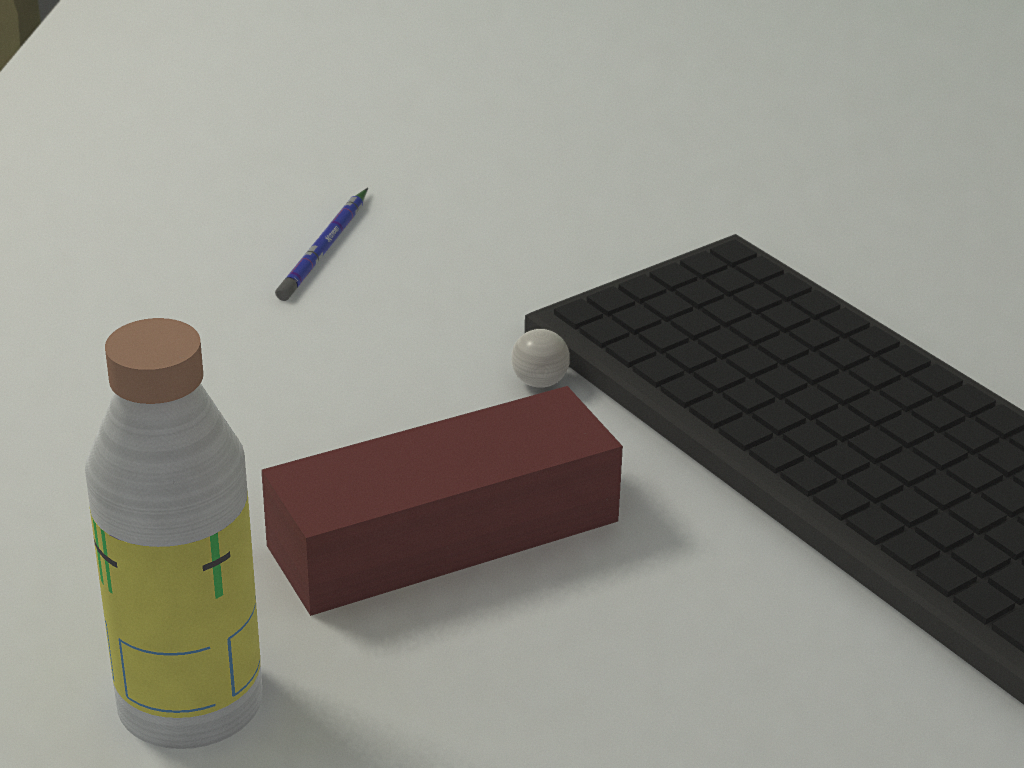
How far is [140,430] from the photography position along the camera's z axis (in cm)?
62.1

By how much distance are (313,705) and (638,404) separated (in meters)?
0.22

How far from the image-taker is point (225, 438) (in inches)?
25.15

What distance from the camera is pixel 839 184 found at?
1.03 meters

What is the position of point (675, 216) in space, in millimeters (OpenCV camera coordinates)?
(84, -86, 1004)

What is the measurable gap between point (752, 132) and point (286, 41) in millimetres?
291

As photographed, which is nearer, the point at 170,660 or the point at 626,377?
the point at 170,660

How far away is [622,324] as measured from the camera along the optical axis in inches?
35.03

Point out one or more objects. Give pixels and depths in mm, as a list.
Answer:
- pen (320, 247): 960 mm
- bottle (173, 544): 634 mm

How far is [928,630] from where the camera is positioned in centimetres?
73.8

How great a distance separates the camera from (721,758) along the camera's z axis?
2.250ft

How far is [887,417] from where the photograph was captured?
2.728ft

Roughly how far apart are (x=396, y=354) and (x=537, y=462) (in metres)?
0.15

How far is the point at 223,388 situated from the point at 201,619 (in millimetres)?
229

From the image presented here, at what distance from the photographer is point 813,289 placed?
92.0 centimetres

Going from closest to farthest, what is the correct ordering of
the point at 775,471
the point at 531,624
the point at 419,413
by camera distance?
the point at 531,624 < the point at 775,471 < the point at 419,413

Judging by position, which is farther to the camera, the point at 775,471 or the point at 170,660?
the point at 775,471

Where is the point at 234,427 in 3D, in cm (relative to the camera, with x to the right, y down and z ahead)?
(-12.0, 1.9, 84.5)
